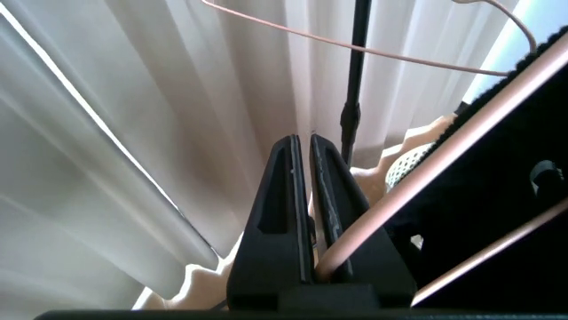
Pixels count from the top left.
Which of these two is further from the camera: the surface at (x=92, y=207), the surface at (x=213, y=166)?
surface at (x=213, y=166)

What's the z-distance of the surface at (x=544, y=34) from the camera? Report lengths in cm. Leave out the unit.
108.3

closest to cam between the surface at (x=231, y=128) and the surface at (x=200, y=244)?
surface at (x=231, y=128)

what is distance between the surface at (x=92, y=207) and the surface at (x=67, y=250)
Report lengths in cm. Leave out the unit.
14.8

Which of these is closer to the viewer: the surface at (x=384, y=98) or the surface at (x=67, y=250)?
surface at (x=67, y=250)

